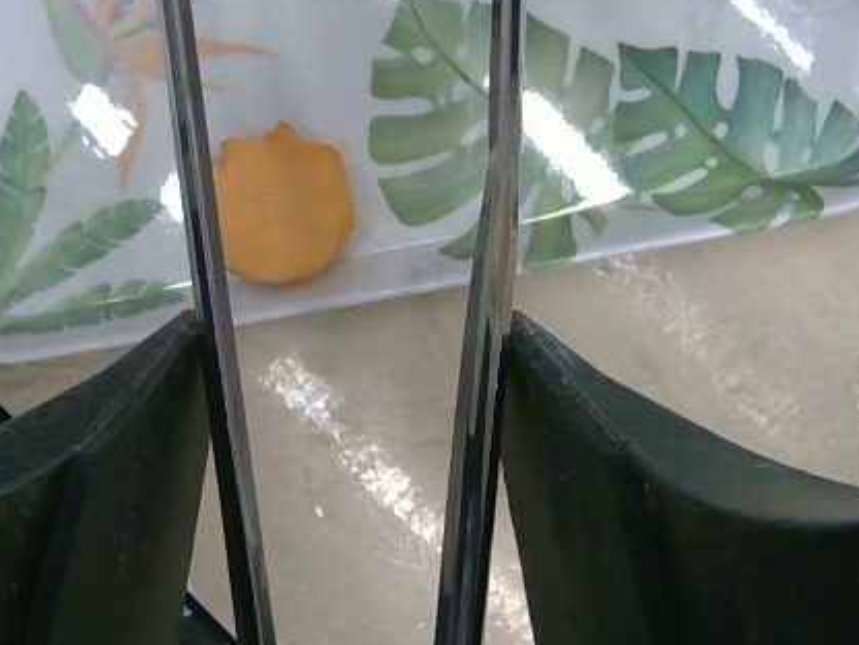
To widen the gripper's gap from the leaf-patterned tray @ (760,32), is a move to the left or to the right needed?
left

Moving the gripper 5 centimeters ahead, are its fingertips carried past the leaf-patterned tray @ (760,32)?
no

